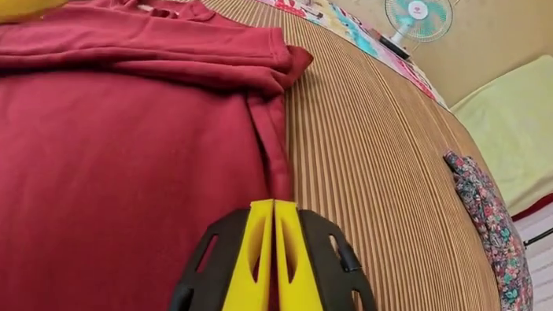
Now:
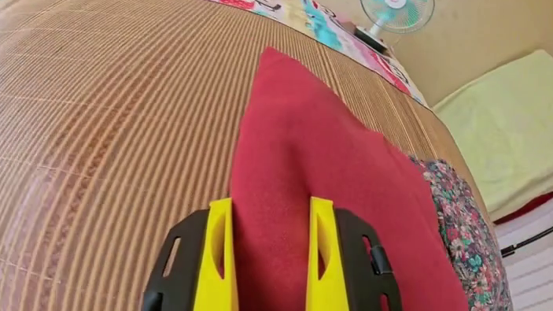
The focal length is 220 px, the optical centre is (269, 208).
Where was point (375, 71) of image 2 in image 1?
[406, 77]
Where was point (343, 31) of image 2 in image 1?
[372, 38]
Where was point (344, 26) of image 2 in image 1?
[371, 33]
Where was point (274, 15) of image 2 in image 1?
[320, 22]
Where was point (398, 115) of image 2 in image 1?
[432, 118]
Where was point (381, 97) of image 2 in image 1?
[418, 102]
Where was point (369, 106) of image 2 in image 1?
[414, 110]
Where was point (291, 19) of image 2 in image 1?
[333, 27]
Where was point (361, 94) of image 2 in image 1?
[406, 99]
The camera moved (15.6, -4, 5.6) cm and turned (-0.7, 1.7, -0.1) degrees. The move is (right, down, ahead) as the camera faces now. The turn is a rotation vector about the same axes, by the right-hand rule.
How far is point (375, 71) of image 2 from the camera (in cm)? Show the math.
Match in image 1: (406, 77)
Lens distortion: too large to triangulate
Depth: about 64.5 cm
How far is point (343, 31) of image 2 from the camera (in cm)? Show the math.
Match in image 1: (372, 38)
Lens distortion: too large to triangulate
Depth: about 80.2 cm
